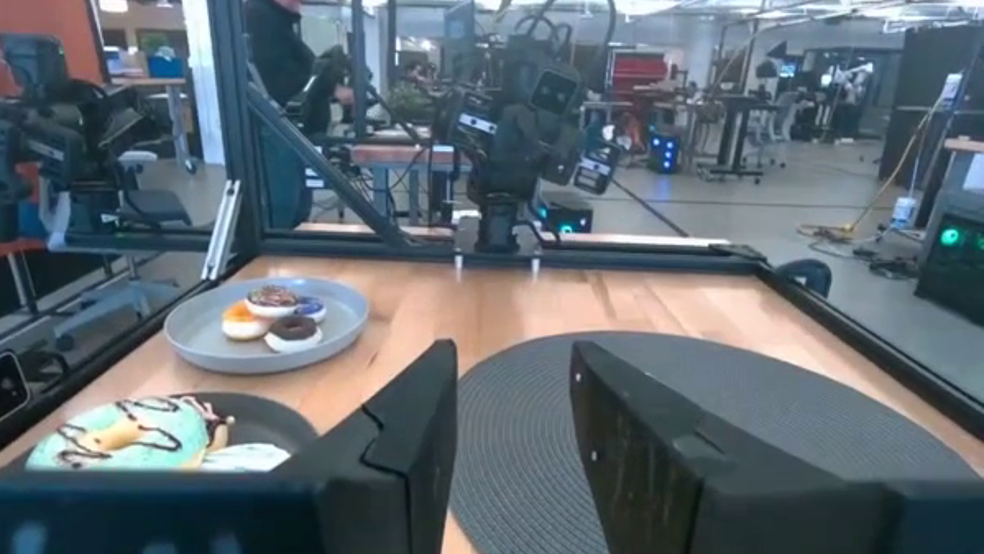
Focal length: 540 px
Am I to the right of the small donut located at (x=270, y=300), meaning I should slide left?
Yes.
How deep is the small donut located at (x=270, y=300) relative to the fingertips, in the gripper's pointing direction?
Approximately 380 millimeters.
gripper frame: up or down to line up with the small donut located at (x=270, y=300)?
Down.
